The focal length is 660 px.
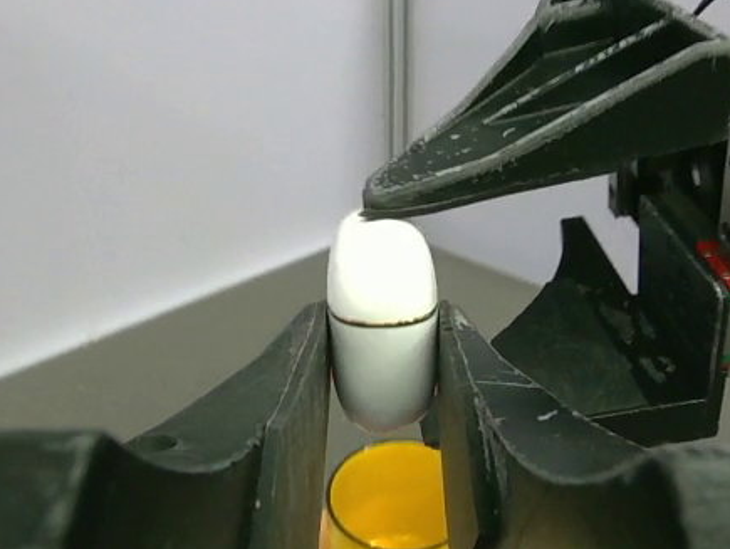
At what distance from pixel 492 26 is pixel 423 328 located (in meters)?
0.764

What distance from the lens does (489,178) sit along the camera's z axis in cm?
14.0

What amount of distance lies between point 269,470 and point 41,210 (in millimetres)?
677

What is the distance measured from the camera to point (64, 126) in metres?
0.652

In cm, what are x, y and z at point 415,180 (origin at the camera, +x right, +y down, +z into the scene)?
(1.1, -2.1, 14.3)

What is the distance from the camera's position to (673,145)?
13.8 centimetres

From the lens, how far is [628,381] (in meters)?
0.193

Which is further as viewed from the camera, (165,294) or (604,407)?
(165,294)

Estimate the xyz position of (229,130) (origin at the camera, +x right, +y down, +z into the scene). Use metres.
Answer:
(-0.163, -0.174, 0.783)

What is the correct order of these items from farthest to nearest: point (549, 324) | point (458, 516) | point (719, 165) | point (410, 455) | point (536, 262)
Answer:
1. point (536, 262)
2. point (410, 455)
3. point (549, 324)
4. point (719, 165)
5. point (458, 516)

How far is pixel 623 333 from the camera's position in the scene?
0.209 metres

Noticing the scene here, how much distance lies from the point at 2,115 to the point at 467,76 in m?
0.549

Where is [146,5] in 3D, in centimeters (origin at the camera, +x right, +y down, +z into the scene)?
(-22.7, -27.9, 66.8)

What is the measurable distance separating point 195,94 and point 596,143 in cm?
67.3

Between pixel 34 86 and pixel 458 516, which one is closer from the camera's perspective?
pixel 458 516

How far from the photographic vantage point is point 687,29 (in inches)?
5.45

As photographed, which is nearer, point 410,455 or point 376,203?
point 376,203

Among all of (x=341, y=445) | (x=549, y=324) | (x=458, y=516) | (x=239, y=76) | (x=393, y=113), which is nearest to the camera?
(x=458, y=516)

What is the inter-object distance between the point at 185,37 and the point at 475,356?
69.3 centimetres

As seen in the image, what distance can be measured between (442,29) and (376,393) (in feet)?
2.690

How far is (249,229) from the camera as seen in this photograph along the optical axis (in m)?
0.850

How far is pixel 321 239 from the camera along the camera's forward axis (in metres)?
0.943

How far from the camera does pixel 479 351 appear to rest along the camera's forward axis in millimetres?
113
